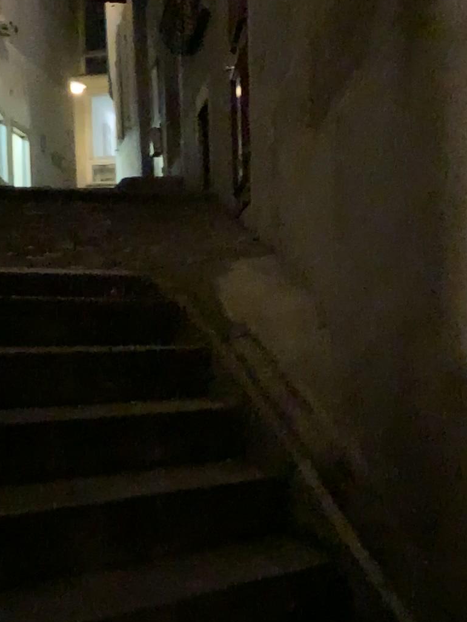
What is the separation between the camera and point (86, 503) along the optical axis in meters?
2.52

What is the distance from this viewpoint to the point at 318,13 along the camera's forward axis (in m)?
3.64

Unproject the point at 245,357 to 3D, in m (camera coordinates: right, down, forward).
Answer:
(0.04, 0.16, 3.37)

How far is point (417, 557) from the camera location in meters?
2.42

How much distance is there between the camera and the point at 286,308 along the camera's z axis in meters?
3.73

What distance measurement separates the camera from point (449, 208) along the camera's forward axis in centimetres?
227

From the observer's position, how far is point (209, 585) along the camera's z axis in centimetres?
228

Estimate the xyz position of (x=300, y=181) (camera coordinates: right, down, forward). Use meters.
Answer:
(0.28, -0.54, 4.06)

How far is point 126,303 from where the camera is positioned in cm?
374

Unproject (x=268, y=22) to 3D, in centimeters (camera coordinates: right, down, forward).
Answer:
(16, -132, 458)

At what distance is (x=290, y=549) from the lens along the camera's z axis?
2.61m

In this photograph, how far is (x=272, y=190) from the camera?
458 centimetres
